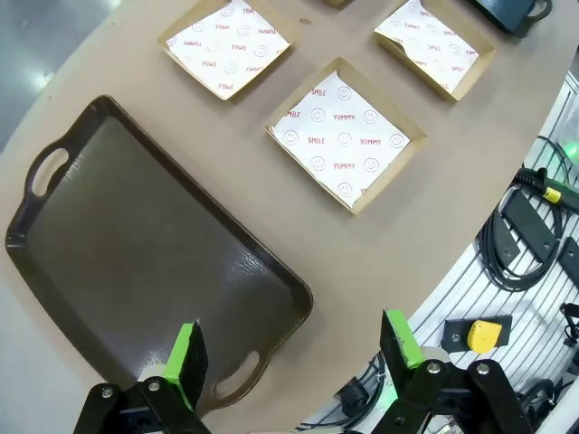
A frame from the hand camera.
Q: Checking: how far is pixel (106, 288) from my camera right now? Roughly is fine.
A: Somewhere near 38 centimetres.
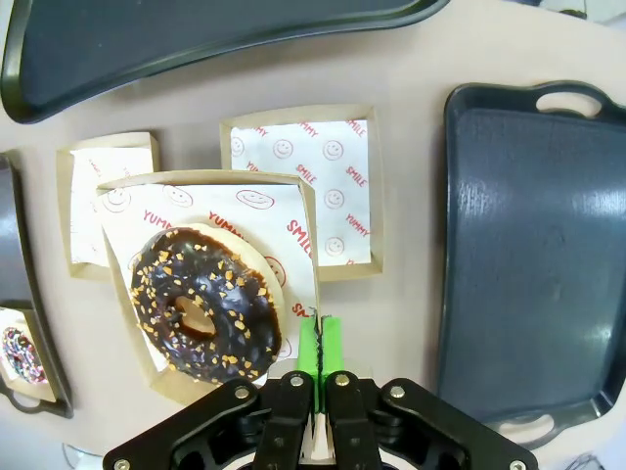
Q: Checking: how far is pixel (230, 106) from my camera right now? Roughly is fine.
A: Somewhere near 31 centimetres.
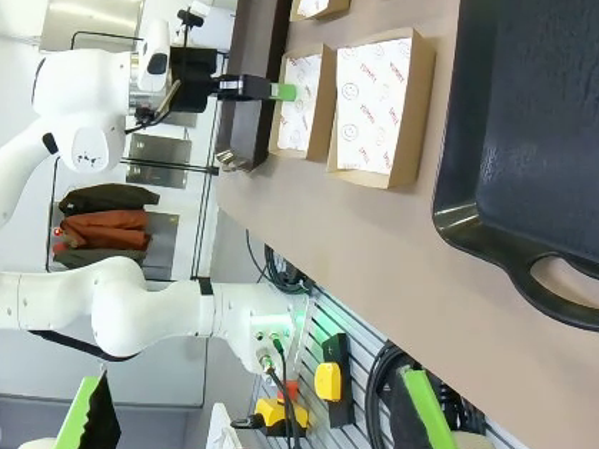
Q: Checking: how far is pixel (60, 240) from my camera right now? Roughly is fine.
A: Somewhere near 383 centimetres.
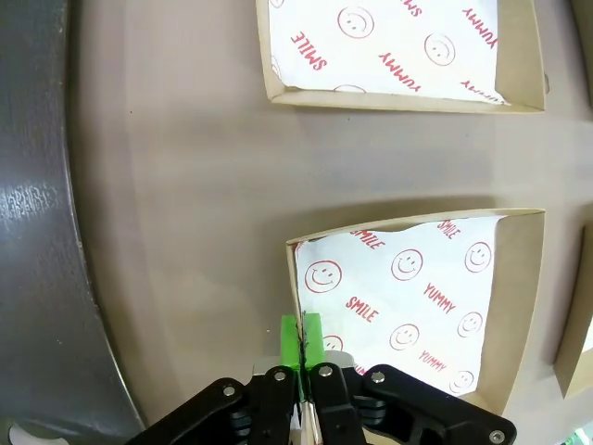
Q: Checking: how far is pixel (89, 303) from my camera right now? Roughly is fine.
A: Somewhere near 16 centimetres.
